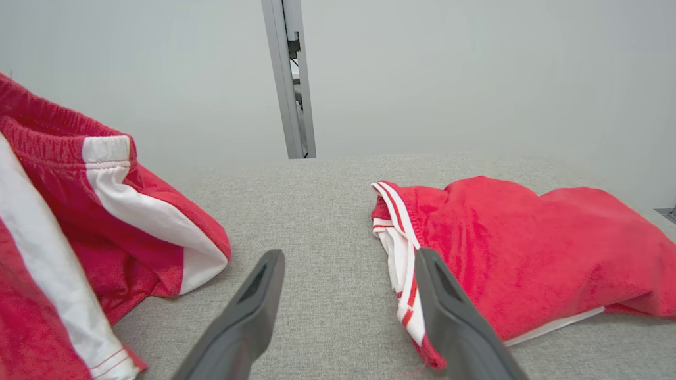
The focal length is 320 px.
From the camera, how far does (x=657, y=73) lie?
0.59 m

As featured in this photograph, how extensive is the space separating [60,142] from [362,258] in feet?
0.65

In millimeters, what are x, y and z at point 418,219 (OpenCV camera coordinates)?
(63, 23, 250)

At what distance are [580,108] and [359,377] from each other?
68.0cm

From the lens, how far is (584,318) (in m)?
0.19

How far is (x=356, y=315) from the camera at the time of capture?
204 mm

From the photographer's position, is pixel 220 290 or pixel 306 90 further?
pixel 306 90

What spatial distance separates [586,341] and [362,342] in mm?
135

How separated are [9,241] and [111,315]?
79mm

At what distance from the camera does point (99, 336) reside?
0.528ft

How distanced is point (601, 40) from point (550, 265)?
577 millimetres

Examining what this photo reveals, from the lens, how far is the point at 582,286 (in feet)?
0.59

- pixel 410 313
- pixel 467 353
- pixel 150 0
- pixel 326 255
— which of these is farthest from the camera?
pixel 150 0

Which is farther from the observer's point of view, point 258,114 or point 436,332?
point 258,114

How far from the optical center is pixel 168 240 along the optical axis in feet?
0.66

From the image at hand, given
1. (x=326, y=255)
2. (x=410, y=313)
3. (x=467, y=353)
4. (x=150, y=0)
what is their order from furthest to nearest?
(x=150, y=0)
(x=326, y=255)
(x=410, y=313)
(x=467, y=353)

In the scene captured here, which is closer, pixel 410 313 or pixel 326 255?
pixel 410 313

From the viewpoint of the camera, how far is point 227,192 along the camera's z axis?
0.34m

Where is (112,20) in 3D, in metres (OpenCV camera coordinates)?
(-0.351, -0.264, 0.505)

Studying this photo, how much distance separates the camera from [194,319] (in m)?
0.21

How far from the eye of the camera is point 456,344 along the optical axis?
7.4cm

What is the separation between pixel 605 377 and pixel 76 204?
31.0 centimetres

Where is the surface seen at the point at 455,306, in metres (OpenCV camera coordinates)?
(0.029, 0.029, 0.079)
